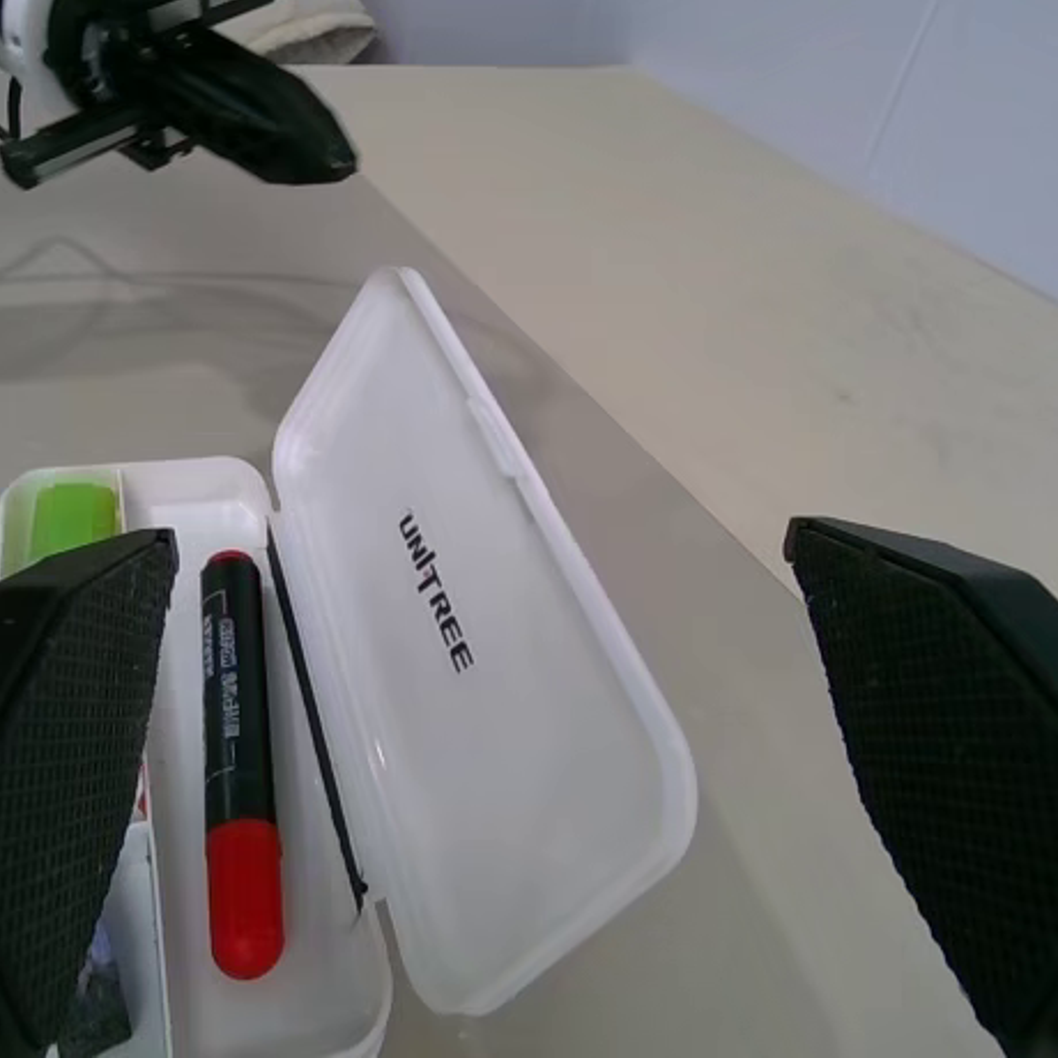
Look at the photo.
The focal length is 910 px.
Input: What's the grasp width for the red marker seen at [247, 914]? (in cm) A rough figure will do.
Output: 2
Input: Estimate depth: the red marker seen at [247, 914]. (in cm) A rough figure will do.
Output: 23
